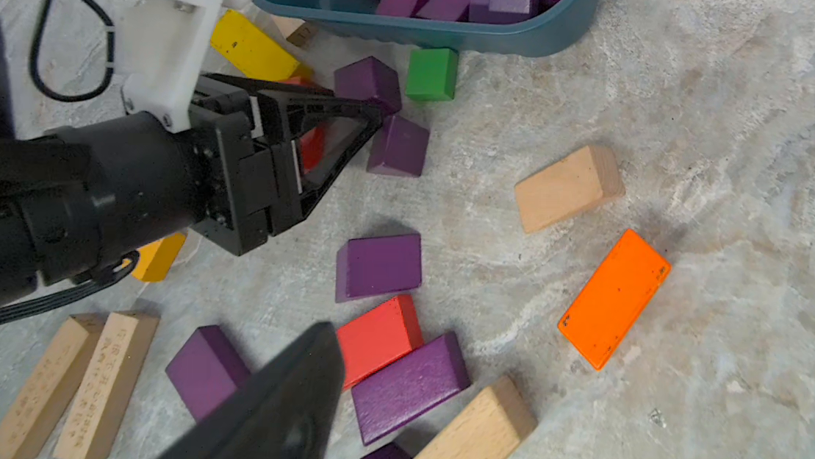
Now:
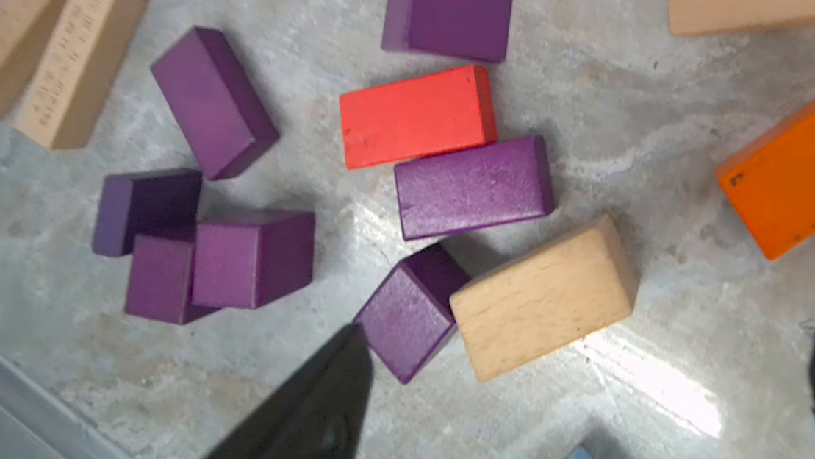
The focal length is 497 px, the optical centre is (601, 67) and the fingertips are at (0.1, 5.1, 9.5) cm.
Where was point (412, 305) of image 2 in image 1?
out of view
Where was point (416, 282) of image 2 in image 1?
out of view
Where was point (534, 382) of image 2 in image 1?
out of view
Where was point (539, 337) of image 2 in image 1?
out of view
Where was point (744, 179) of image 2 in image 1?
[570, 319]
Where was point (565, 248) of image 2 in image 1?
[469, 408]
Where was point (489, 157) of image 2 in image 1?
[416, 359]
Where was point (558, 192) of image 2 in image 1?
[472, 370]
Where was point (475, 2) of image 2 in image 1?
[395, 250]
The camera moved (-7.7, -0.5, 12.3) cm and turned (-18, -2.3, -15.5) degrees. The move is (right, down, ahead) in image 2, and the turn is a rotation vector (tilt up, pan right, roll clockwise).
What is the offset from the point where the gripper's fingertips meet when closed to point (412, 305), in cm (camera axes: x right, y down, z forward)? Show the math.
Same point in image 1: out of view, so can't triangulate
Estimated depth ≈ 19.2 cm
Right of the camera ≈ -7.3 cm
Down from the camera ≈ 8.6 cm
Offset = (right, down, depth) - fingertips = (-7.3, 8.6, 19.2) - (0.1, 5.1, 9.5) = (-7.4, 3.5, 9.7) cm
Would closing now pinch that exact spot? no
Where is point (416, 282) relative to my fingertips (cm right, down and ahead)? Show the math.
Same point in image 1: out of view, so can't triangulate
Estimated depth ≈ 19.3 cm
Right of the camera ≈ -7.2 cm
Down from the camera ≈ 7.8 cm
Offset = (right, down, depth) - fingertips = (-7.2, 7.8, 19.3) - (0.1, 5.1, 9.5) = (-7.3, 2.7, 9.8) cm
Would closing now pinch that exact spot? no
